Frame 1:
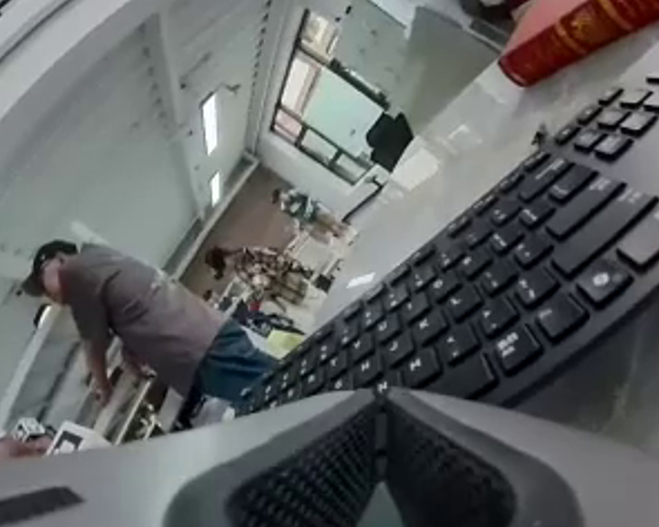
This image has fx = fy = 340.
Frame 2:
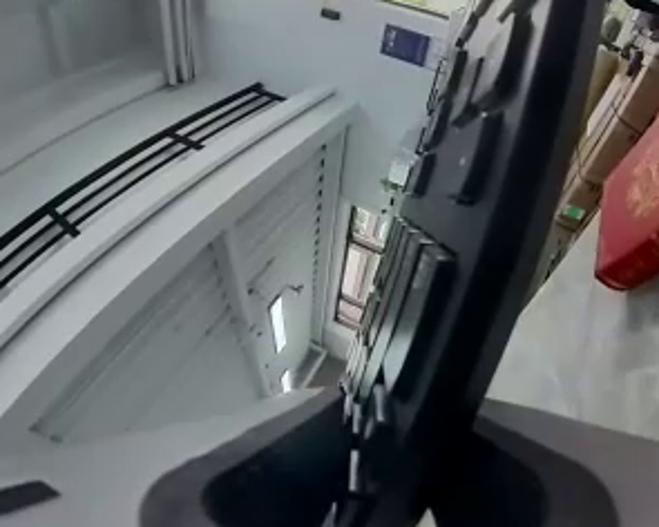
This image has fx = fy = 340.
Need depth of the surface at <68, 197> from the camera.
roughly 8.0 feet
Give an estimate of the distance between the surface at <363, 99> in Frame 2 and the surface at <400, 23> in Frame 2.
roughly 2.8 feet
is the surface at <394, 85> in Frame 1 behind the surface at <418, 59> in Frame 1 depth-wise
yes
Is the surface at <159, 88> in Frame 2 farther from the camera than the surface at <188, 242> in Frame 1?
no
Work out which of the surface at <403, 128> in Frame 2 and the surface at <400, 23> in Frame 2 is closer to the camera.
the surface at <400, 23> in Frame 2
